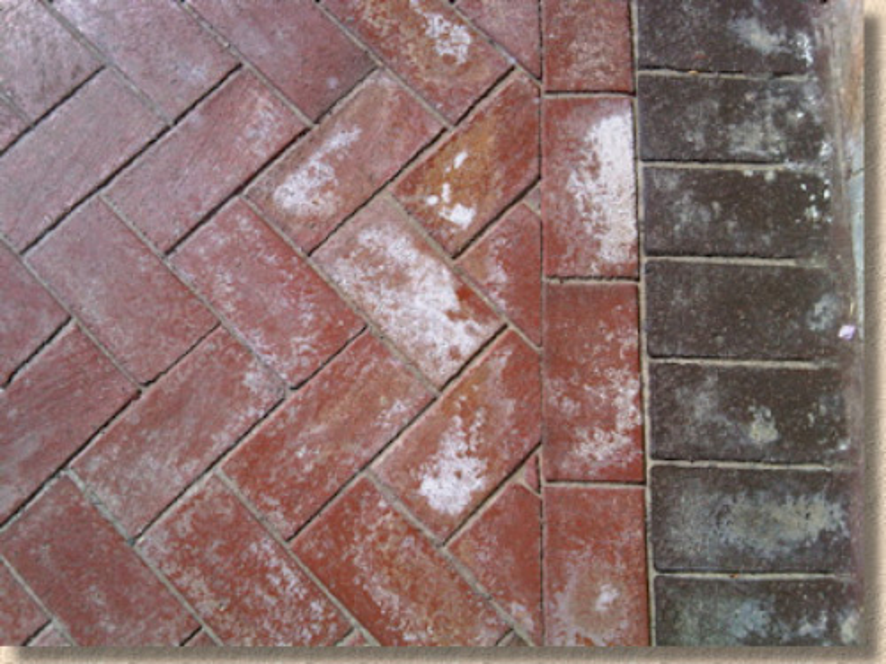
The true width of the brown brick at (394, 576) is 10 cm.
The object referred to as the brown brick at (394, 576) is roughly 20 cm long.
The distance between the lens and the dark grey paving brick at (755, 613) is 79 cm.
